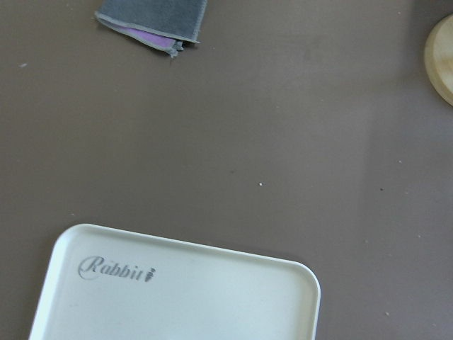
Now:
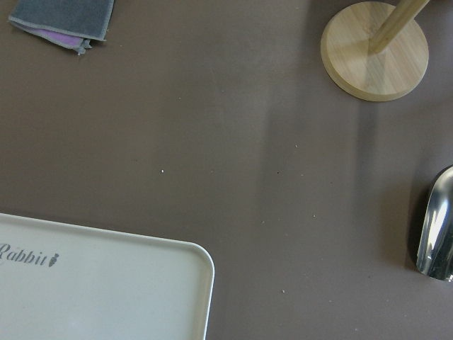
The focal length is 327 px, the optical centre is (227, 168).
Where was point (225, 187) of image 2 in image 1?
[326, 203]
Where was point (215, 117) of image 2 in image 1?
[314, 128]
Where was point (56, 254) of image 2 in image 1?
[153, 269]
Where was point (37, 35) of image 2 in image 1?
[126, 33]
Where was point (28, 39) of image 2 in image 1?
[115, 37]
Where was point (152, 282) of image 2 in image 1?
[253, 302]
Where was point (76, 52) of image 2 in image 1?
[168, 54]
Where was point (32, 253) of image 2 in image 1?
[127, 267]
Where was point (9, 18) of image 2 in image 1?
[96, 14]
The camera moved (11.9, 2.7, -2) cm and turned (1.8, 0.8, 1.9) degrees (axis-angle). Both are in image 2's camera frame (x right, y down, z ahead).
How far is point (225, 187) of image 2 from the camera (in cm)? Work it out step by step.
Same point in image 1: (326, 203)
Lens distortion: small
Without the rotation = (326, 203) rotated by (-1.8, -0.8, -1.9) degrees = (323, 210)
Parallax in x = 323 - 225 = 98 px
Pixels from centre = 323 - 227 = 96 px
Depth = (focal length × move right - pixels from centre × move ahead) / parallax = (327 × 11.9 - 96 × (-2)) / 98 = (3891.3 - (-192)) / 98 = 4083.3 / 98 = 41.7 cm
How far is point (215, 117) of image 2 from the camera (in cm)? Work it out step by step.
Same point in image 1: (314, 128)
Lens distortion: small
Without the rotation = (314, 128) rotated by (-1.8, -0.8, -1.9) degrees = (308, 136)
Parallax in x = 308 - 215 = 93 px
Pixels from centre = 308 - 227 = 81 px
Depth = (focal length × move right - pixels from centre × move ahead) / parallax = (327 × 11.9 - 81 × (-2)) / 93 = (3891.3 - (-162)) / 93 = 4053.3 / 93 = 43.6 cm
